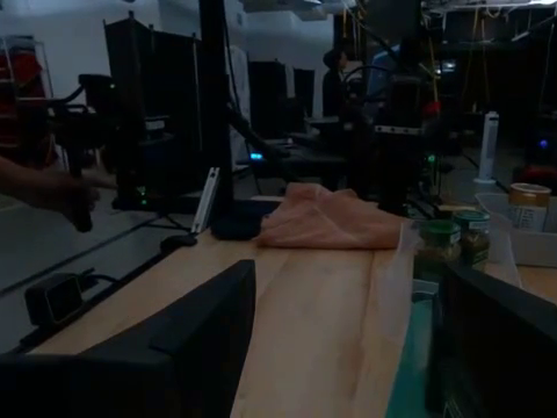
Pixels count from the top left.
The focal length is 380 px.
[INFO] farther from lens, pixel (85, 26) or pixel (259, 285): pixel (85, 26)
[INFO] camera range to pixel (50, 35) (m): 4.50
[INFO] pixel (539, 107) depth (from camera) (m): 4.55
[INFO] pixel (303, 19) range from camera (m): 4.98
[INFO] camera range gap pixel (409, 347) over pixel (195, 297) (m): 0.23
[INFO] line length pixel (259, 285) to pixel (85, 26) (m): 5.05
